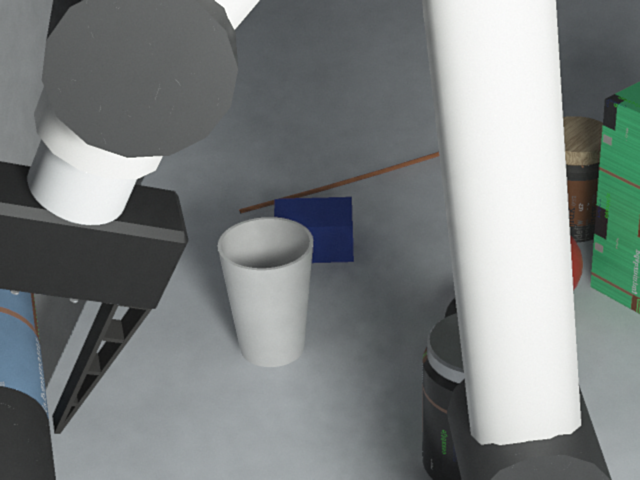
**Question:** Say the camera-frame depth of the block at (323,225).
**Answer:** approx. 1.48 m

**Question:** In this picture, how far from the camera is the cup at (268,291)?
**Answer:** approx. 1.31 m

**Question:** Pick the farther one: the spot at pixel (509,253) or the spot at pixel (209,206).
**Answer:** the spot at pixel (209,206)

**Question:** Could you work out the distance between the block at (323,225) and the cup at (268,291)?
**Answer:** approx. 0.19 m

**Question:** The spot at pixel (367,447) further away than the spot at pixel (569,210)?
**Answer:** nope

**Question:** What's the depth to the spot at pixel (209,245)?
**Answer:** approx. 1.54 m

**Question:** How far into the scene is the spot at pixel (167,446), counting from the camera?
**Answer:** approx. 1.28 m

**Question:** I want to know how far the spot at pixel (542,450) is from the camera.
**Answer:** approx. 0.92 m

